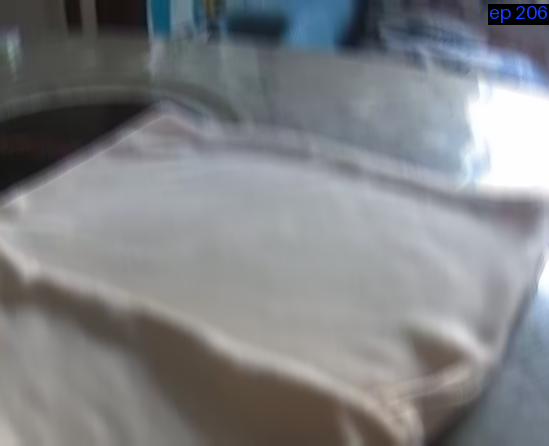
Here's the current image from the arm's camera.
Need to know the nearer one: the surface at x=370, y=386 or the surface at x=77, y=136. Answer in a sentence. That's the surface at x=370, y=386.
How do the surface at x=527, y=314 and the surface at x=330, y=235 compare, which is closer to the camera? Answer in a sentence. The surface at x=527, y=314 is the nearer one.
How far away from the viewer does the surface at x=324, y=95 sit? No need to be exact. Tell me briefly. About 51 cm.
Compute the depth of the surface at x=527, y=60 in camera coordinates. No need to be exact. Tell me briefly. 178 cm from the camera.
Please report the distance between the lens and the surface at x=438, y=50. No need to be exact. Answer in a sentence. The camera is 171 cm from the surface at x=438, y=50.
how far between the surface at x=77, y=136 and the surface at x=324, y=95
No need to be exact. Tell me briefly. Around 20 cm.
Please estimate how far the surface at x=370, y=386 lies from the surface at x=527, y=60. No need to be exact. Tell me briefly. Approximately 183 cm.
